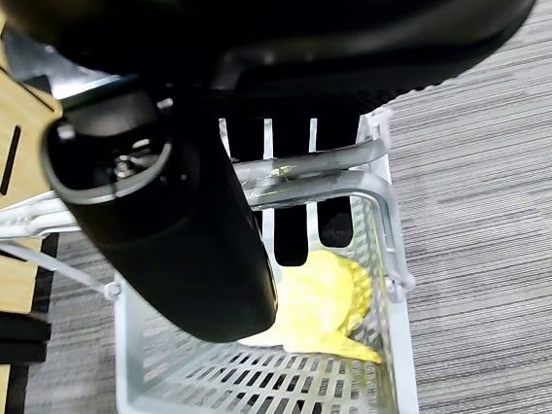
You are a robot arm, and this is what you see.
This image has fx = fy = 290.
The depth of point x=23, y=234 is 173 millimeters.
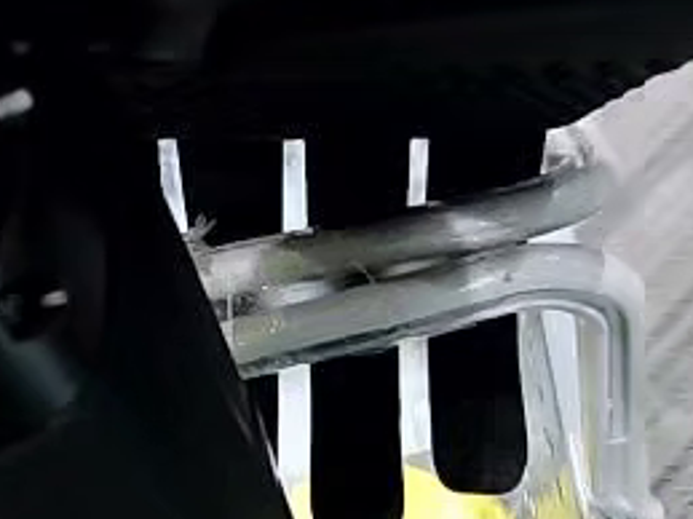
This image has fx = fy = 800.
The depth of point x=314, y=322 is 94 millimeters.
